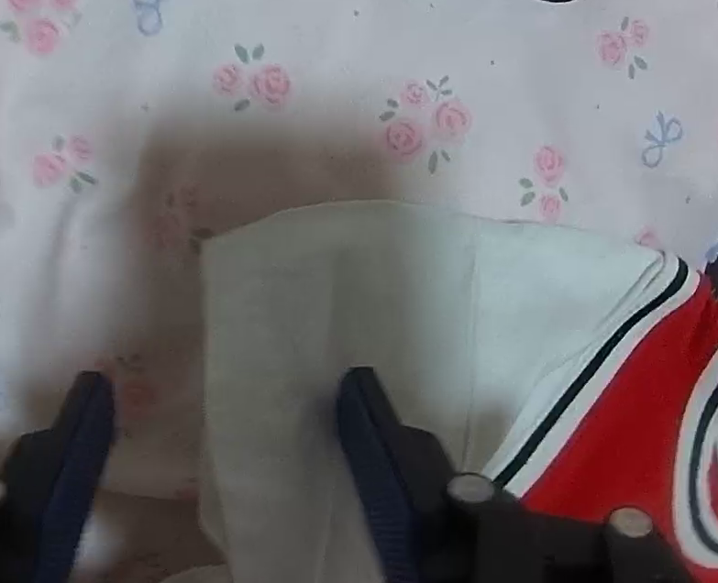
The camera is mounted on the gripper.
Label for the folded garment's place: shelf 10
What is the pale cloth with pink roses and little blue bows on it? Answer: A floral-patterned fabric
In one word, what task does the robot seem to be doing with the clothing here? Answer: Folding
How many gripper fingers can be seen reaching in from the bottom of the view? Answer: Two
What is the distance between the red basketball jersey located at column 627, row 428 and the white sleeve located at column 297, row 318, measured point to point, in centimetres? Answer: I get 12.7 cm.
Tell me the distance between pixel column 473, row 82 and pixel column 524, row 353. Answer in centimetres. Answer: Roughly 8.0 cm in a straight line.
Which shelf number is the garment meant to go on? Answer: The garment is meant to go on shelf 10.
